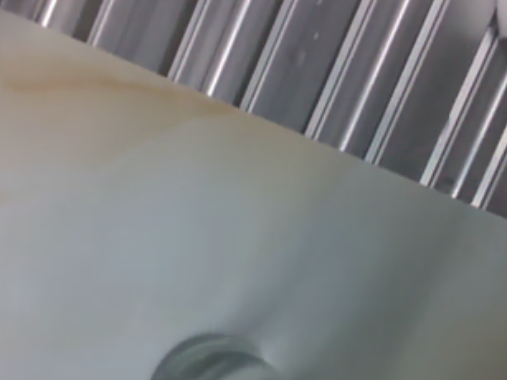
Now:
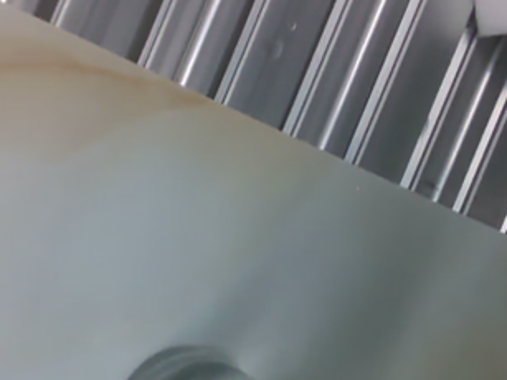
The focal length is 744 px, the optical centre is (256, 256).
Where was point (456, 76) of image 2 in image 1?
[478, 75]
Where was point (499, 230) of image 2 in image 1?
out of view
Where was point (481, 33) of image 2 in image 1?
[502, 35]
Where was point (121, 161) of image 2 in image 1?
[152, 166]
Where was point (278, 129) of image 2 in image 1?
[300, 133]
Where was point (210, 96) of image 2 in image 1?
[235, 105]
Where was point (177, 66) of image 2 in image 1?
[204, 78]
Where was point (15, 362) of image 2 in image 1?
[58, 348]
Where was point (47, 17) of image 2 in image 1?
[84, 38]
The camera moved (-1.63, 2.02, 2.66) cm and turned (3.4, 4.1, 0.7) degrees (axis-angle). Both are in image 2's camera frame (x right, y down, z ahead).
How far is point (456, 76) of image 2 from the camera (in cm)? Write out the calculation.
In image 1: (478, 75)
Lens distortion: small
Corrected for the turn = (478, 75) rotated by (-3.4, -4.1, -0.7) degrees = (417, 122)
Parallax in y = 122 - 76 = 46 px
Pixels from centre = 122 - 256 = -134 px
Depth = (focal length * move down - pixels from centre * move ahead) / parallax = (744 * 2.02 - (-134) * 2.66) / 46 = (1502.88 - (-356.44)) / 46 = 1859.32 / 46 = 40.4 cm
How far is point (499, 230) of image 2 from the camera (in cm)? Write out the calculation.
In image 1: out of view, so can't triangulate
Depth ~ 43.7 cm
